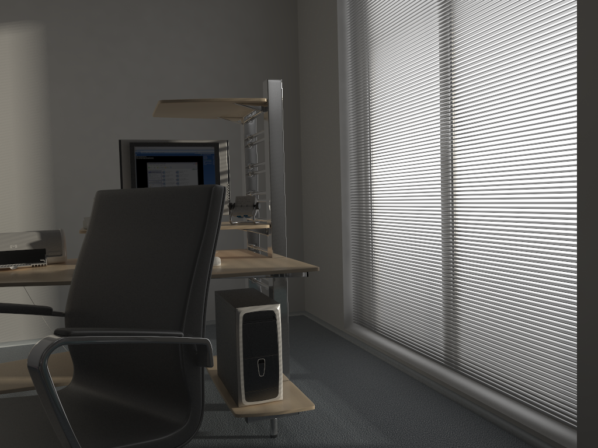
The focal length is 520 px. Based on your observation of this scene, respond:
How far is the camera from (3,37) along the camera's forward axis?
3655 mm

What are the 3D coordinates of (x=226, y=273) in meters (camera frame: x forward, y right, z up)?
(1.95, -0.27, -0.19)

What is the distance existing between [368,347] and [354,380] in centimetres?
56

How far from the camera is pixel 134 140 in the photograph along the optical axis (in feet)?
8.10

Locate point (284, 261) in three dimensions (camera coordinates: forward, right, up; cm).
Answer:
(227, -6, -17)

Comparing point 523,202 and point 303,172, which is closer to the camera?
point 523,202

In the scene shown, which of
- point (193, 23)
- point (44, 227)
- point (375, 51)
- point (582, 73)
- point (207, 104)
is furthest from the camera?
point (193, 23)

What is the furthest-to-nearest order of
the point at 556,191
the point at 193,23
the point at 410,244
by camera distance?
the point at 193,23, the point at 410,244, the point at 556,191

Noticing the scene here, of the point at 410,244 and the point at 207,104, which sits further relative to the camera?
the point at 410,244

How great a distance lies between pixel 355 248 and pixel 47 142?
7.76 ft

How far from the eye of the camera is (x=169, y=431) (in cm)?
115

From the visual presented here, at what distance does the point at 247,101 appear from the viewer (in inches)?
93.9

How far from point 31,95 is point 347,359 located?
9.47 feet

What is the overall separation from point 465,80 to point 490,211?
0.67 meters

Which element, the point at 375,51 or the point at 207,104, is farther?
the point at 375,51

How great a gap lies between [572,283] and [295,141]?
9.06 ft

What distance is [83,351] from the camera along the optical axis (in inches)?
55.3

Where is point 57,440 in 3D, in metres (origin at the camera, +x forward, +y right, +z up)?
(1.03, -0.48, -0.43)

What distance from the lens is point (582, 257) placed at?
1834 mm

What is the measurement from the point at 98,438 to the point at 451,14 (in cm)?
243

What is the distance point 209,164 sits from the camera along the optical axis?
255cm

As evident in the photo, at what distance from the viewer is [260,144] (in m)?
4.32

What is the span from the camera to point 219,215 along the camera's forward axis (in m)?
1.26
